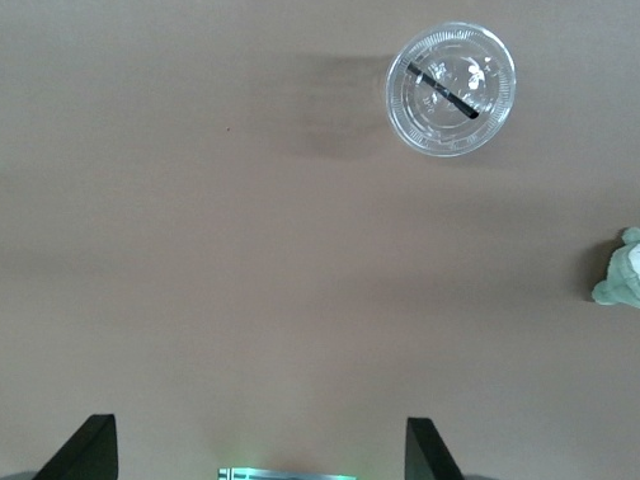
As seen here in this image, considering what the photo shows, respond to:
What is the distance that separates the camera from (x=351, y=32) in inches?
19.41

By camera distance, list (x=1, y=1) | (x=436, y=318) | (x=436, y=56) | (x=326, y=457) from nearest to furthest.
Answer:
(x=436, y=56), (x=1, y=1), (x=436, y=318), (x=326, y=457)

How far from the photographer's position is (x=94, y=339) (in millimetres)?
600

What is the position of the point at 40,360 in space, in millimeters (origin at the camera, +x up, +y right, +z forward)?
(-154, -359, 608)

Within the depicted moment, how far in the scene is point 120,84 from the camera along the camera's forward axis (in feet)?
1.645

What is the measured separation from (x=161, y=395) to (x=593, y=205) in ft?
1.879

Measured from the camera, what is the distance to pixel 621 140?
0.538m

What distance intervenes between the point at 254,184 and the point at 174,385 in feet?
0.947

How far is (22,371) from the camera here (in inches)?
24.15

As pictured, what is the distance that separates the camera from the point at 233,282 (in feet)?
1.901

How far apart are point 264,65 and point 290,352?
13.33 inches

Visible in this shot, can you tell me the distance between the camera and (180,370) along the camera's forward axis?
0.619m

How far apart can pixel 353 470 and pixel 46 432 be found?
427mm

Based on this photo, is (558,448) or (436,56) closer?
(436,56)

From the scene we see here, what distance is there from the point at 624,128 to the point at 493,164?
0.140 metres

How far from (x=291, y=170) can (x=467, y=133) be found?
20.9 centimetres

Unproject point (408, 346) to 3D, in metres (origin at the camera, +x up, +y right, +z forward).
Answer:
(-0.132, 0.110, 0.615)

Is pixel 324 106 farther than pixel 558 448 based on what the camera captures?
No

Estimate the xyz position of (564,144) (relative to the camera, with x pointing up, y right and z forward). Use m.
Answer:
(0.103, 0.262, 0.537)

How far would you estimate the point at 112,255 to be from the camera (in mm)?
564

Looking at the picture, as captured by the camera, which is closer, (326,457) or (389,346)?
(389,346)

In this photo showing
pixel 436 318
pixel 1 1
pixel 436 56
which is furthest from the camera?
pixel 436 318

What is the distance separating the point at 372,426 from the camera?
0.656 meters
